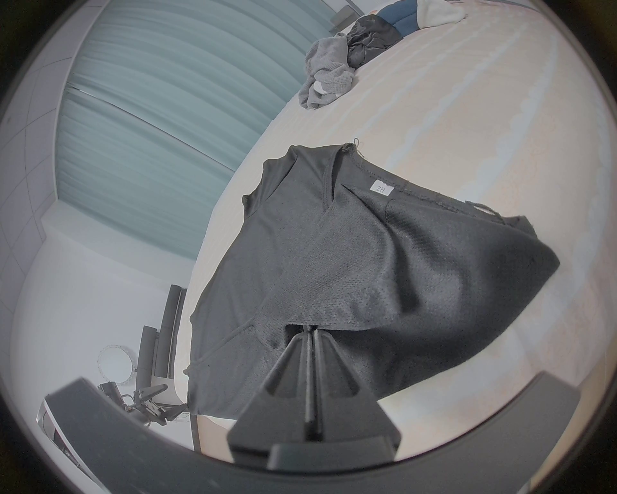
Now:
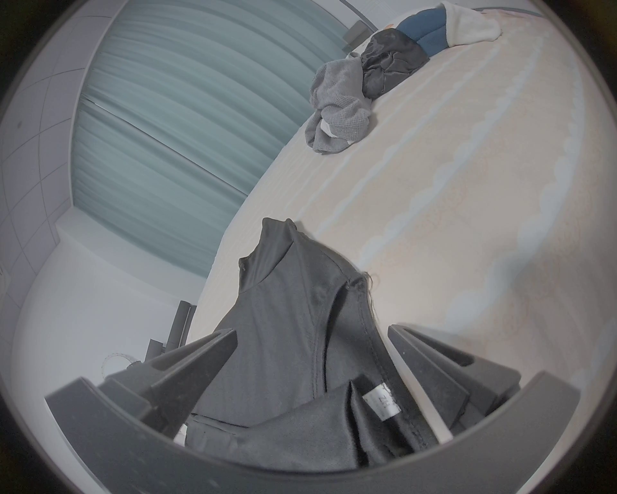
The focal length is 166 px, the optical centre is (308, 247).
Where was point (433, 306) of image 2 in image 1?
[396, 139]
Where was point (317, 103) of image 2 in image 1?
[311, 69]
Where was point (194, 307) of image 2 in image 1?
[185, 289]
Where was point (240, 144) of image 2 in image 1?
[229, 121]
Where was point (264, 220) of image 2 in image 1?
[265, 162]
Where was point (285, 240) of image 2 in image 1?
[290, 160]
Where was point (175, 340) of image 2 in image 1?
[169, 323]
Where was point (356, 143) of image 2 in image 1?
[342, 96]
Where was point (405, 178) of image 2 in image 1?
[375, 101]
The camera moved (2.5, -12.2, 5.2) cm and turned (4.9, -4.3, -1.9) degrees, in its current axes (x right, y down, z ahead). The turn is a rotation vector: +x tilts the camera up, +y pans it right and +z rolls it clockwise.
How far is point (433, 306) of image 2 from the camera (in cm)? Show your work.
Match in image 1: (396, 139)
Lens distortion: too large to triangulate
Depth by eye ≈ 7.9 cm
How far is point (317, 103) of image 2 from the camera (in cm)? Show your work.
Match in image 1: (311, 69)
Lens distortion: too large to triangulate
Depth by eye ≈ 27.4 cm
